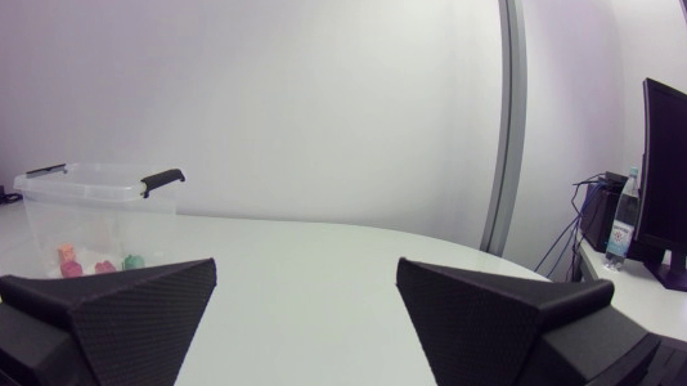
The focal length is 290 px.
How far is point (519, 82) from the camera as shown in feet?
1.907

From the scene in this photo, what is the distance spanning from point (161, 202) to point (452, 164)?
79.6 centimetres

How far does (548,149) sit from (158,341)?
123.7 centimetres

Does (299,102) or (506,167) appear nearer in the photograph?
(506,167)

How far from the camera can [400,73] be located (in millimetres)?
779

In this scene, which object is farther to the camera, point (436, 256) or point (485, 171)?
point (485, 171)

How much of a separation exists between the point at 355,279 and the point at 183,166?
0.557 metres

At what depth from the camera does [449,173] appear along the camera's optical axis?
87.9 cm

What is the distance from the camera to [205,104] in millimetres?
693

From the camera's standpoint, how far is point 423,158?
33.48 inches

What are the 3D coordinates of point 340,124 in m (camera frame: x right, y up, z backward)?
(-0.007, 0.186, -0.779)

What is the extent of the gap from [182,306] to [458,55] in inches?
37.70

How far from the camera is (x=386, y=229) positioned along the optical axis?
0.802 metres

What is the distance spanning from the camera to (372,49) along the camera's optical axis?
0.747 m

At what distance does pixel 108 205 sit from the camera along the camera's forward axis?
27.8 centimetres

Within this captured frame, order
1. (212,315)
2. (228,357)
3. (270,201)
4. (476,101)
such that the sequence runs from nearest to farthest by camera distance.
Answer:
(228,357) → (212,315) → (270,201) → (476,101)

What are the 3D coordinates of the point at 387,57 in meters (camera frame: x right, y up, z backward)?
(0.133, 0.381, -0.760)

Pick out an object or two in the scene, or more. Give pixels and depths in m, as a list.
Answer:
- container [90,200]: 0.252 m
